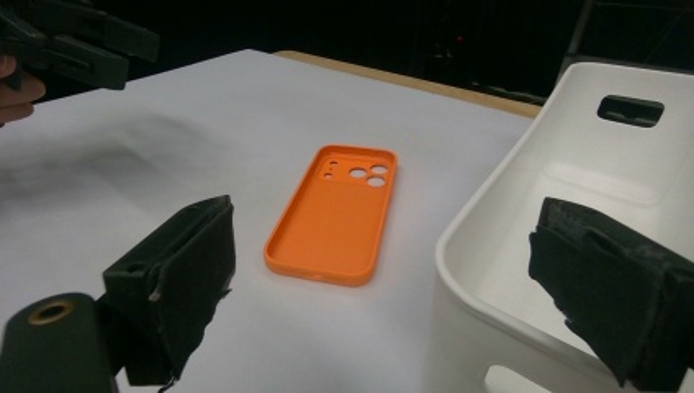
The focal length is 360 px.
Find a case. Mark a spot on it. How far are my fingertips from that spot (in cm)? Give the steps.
Where the fingertips would meet: pixel (374, 216), depth ~ 11.2 cm
Case: pixel (333, 215), depth ~ 27.7 cm
Forward = object depth - fingertip depth = 27.7 - 11.2 = 16.5 cm
Right of the fingertips ~ -1.9 cm
Down from the fingertips ~ 0.9 cm
Total distance = sqrt(forward**2 + right**2 + down**2) = sqrt(16.5**2 + (-1.9)**2 + 0.9**2) = 16.6 cm
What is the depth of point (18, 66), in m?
0.239
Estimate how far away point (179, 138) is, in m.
0.390
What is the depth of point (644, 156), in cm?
28.1
